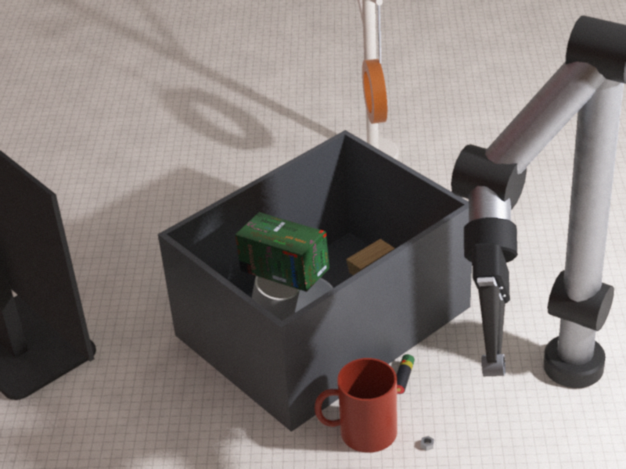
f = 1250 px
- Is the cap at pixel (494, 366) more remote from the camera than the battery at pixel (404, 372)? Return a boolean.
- false
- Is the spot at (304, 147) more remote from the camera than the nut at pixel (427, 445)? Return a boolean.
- true
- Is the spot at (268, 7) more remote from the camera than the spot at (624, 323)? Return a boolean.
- true
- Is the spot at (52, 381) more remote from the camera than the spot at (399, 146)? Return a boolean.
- false
